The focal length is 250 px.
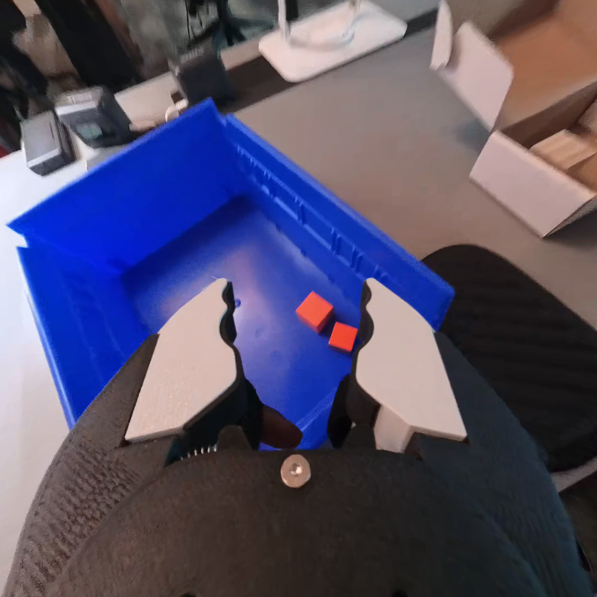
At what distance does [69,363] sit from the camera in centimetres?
16.1

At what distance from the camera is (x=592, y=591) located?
0.17 m

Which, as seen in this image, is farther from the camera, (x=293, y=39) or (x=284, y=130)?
(x=293, y=39)

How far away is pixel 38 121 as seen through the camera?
1.373 feet

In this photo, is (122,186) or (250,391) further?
(122,186)

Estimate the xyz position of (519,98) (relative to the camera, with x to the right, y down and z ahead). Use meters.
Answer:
(0.227, -0.206, 0.257)

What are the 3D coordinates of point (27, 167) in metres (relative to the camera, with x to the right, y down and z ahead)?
(-0.448, -0.216, 0.414)

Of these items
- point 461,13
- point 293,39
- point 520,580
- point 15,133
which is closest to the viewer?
point 520,580

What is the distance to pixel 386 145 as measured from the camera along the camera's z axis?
330mm

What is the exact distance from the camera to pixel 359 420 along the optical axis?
2.91 inches

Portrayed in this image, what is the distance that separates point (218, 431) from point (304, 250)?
222 mm

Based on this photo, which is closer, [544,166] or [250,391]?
[250,391]

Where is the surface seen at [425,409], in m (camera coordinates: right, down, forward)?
(0.033, 0.028, 0.064)

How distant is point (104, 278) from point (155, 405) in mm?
274

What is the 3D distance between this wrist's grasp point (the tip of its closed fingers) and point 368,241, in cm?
6.3

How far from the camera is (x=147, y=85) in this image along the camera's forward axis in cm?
46.3

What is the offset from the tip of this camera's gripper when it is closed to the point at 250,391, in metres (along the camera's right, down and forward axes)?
(-0.036, 0.080, 0.046)

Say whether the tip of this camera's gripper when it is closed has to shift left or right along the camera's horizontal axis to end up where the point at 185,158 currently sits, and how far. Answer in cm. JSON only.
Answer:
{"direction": "left", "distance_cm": 11.6}

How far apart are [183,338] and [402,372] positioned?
7.2 centimetres

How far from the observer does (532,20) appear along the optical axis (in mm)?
278

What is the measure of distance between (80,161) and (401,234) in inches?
19.78

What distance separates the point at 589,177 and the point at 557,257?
0.11 metres

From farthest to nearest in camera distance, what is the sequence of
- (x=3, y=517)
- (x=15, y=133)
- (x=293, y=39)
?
(x=15, y=133) > (x=293, y=39) > (x=3, y=517)

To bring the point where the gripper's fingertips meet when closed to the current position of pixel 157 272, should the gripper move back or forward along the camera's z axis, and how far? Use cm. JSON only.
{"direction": "forward", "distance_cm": 15.1}

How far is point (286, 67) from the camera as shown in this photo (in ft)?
1.39

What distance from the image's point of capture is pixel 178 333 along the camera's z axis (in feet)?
0.29

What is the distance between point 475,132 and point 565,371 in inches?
11.68
